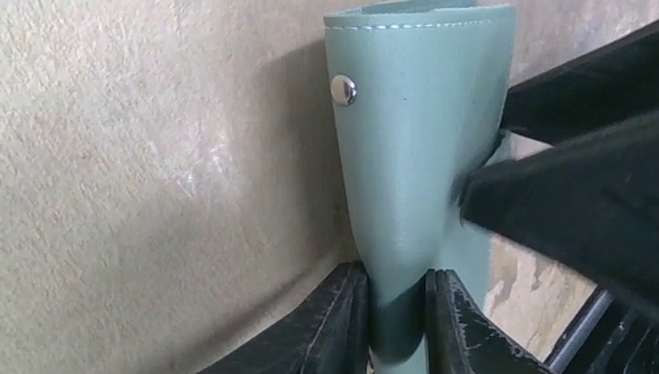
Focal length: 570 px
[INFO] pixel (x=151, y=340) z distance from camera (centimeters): 14.0
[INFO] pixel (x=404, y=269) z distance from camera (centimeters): 13.7
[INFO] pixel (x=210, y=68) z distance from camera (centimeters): 13.6
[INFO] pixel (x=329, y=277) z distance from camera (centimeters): 12.7
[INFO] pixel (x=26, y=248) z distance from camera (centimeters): 12.2
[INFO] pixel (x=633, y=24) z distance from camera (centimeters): 24.8
